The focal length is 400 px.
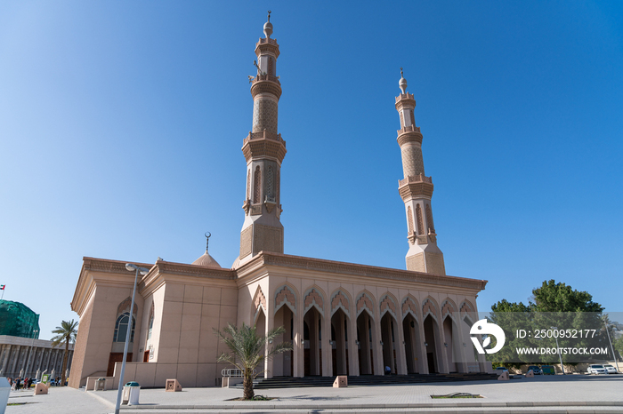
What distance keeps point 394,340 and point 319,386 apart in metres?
9.43

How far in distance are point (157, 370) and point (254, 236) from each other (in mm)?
9258

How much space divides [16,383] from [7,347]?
118 feet

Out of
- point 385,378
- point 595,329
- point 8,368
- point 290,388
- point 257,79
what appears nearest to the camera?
point 290,388

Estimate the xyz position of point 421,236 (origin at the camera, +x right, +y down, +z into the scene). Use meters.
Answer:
(8.95, 2.43, 32.78)

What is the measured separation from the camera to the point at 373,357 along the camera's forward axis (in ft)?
82.6

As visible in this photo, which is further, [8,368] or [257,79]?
[8,368]

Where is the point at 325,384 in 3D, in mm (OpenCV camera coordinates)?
(710, 9141, 20719)

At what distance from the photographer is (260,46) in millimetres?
33375

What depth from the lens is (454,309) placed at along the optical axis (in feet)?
93.1

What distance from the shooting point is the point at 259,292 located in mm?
22594

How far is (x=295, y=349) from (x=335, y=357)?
17.9ft

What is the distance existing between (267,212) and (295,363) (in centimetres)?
991

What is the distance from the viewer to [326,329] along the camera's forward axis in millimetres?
22969

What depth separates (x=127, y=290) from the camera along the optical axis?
87.0ft

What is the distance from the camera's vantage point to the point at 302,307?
73.9 ft

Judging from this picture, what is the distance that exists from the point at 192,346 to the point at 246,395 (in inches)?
369

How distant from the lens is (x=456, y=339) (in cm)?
2852

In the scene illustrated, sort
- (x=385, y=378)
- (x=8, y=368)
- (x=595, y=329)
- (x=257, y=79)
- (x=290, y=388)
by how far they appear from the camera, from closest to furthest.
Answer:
(x=290, y=388), (x=385, y=378), (x=257, y=79), (x=595, y=329), (x=8, y=368)

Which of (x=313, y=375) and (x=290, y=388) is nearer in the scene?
(x=290, y=388)

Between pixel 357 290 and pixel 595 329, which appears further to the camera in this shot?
pixel 595 329

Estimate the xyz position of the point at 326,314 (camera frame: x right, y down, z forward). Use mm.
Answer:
(850, 6204, 23281)

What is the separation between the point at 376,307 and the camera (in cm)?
2514
